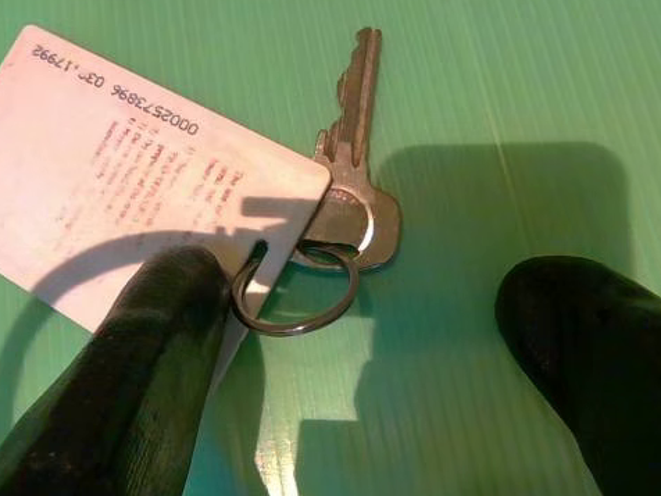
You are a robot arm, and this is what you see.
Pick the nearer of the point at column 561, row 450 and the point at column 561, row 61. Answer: The point at column 561, row 450.
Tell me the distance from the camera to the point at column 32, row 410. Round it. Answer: 0.06 m.
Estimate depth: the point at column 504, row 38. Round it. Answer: 0.12 m.
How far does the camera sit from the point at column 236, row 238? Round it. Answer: 0.11 m.
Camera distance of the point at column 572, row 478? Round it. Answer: 0.10 m.
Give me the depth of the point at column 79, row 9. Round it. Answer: 0.14 m.
